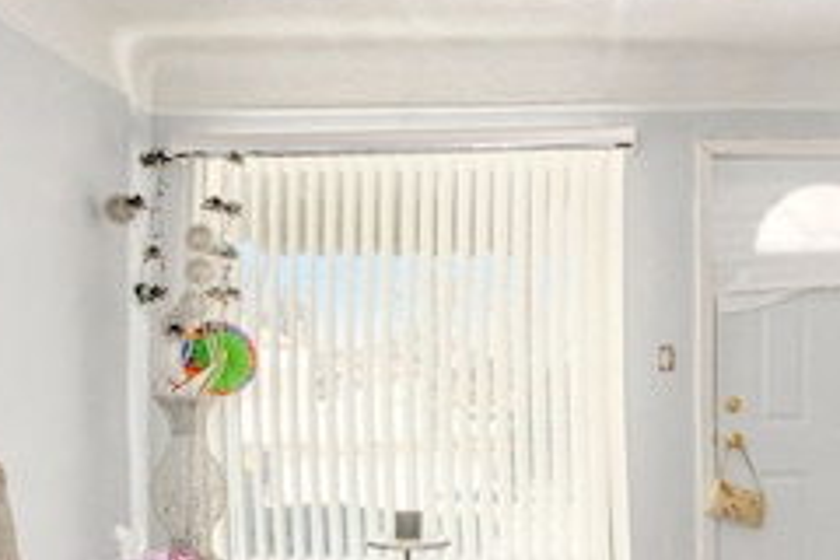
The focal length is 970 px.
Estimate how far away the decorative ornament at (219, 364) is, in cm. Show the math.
Edge pixels: (180, 359), (259, 359)
True span ~ 29.7 cm
Span in pixels = 259 - 180 = 79 px
Depth = focal length * true span / span in pixels = 970 * 29.7 / 79 = 364.7 cm
